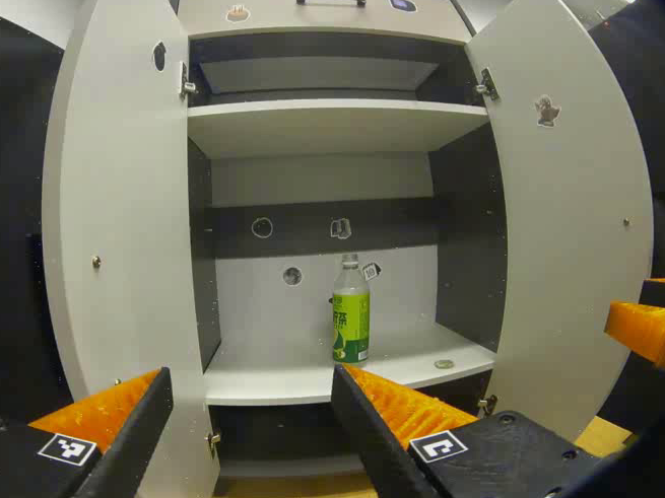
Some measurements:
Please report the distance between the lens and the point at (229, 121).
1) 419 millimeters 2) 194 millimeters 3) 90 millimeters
1
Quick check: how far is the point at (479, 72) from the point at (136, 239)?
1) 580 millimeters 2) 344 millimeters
1
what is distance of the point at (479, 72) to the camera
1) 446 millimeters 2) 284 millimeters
1
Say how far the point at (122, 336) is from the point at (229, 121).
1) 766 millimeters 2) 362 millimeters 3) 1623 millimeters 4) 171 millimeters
2
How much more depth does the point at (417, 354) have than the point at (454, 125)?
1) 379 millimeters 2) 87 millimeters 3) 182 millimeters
2
